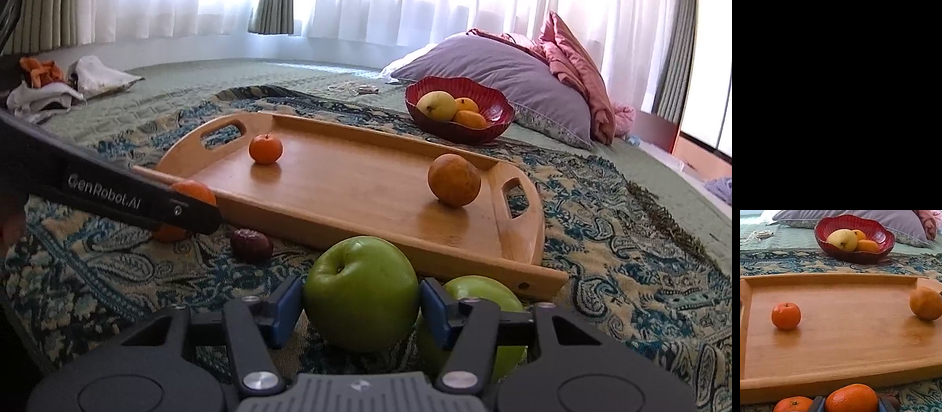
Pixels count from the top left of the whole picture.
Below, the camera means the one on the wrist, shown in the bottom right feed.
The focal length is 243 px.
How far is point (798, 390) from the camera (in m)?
0.197
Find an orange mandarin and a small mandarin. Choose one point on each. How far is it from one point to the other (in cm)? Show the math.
Orange mandarin: at (851, 405), depth ≈ 13.5 cm
Small mandarin: at (786, 314), depth ≈ 26.8 cm
Gap across the image ≈ 10.1 cm
Depth gap = 26.8 - 13.5 = 13.3 cm
Total distance = sqrt(gap across the image^2 + depth gap^2) = sqrt(10.1^2 + 13.3^2) = 16.7 cm
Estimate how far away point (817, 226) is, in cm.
60.4
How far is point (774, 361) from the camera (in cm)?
23.7
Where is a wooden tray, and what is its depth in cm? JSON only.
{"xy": [854, 377], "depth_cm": 20.8}
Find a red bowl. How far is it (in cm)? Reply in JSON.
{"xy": [880, 236], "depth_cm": 63.7}
